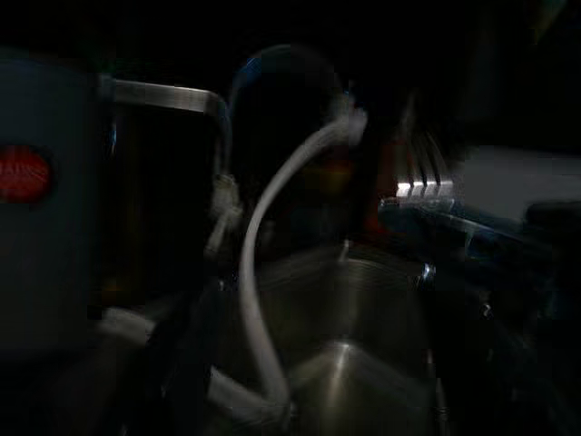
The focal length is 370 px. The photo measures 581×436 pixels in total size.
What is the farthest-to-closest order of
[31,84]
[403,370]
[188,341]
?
[403,370] > [31,84] > [188,341]

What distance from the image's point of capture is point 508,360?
67 millimetres

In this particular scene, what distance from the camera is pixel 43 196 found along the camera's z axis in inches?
11.16

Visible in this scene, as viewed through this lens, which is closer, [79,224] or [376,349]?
[79,224]

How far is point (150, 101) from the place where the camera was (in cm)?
33.6

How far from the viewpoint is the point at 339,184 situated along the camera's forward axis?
0.664 m

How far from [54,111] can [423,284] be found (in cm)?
29.2

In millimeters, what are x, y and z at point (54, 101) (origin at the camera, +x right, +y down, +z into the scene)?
(-175, -87, 271)

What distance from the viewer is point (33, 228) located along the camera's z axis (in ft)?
0.938

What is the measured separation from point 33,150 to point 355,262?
48.5 centimetres

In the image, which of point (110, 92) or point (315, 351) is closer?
point (110, 92)

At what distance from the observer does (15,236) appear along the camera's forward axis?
0.281 meters

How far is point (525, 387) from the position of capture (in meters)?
0.061

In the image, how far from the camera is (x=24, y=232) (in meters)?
0.283

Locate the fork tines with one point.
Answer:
(418, 188)

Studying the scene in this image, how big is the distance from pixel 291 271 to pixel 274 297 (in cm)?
5.1

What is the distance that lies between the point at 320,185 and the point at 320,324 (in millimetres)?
239

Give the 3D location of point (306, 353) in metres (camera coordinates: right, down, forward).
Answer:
(0.025, 0.230, 0.623)
